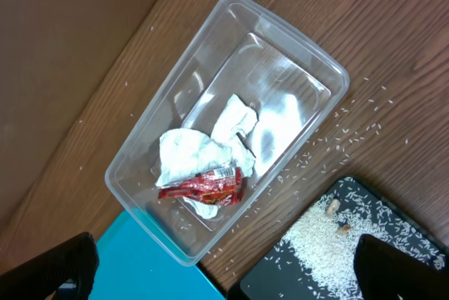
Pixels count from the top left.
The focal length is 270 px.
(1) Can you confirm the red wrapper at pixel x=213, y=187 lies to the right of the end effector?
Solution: no
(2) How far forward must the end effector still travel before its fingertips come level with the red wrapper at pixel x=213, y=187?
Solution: 0.280 meters
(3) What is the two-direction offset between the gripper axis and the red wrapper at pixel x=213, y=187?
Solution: left: 0.019 meters, down: 0.155 meters
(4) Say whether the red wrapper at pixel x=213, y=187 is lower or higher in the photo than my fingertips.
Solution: higher
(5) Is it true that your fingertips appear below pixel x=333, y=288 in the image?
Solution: no
